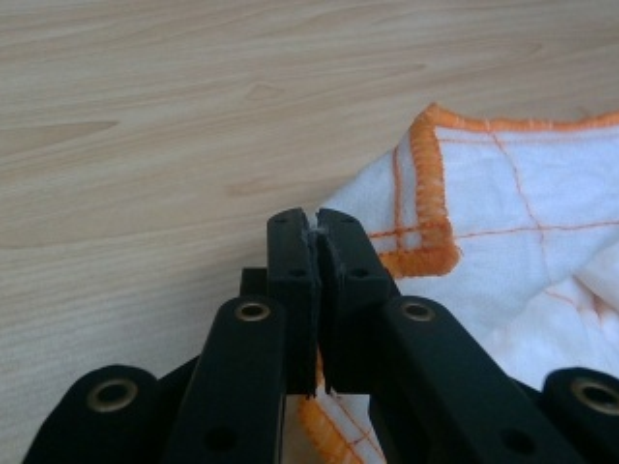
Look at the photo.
The counter @ (x=53, y=145) and the spot at pixel (x=86, y=37) sit about 3.3 inches from each other.
Measured from the camera, the farther of the spot at pixel (x=66, y=215) and the spot at pixel (x=86, y=37) is the spot at pixel (x=86, y=37).
The depth at the counter @ (x=53, y=145) is 6.7 inches.
